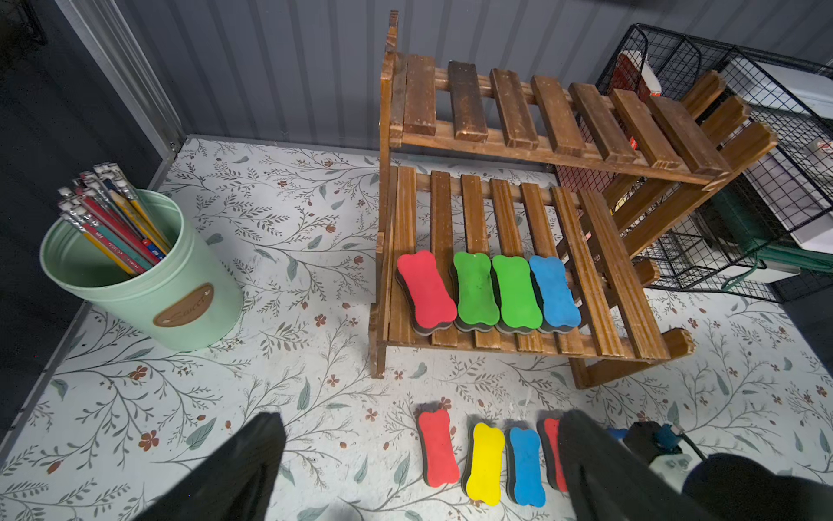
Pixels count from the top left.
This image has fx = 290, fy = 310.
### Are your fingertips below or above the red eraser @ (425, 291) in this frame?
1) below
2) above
1

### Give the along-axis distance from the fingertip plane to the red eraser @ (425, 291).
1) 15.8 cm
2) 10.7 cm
1

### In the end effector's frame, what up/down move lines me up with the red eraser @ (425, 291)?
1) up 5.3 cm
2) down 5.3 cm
2

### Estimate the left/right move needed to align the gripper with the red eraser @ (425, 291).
Right 0.9 cm

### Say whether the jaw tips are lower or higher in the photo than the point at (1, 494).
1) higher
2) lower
1

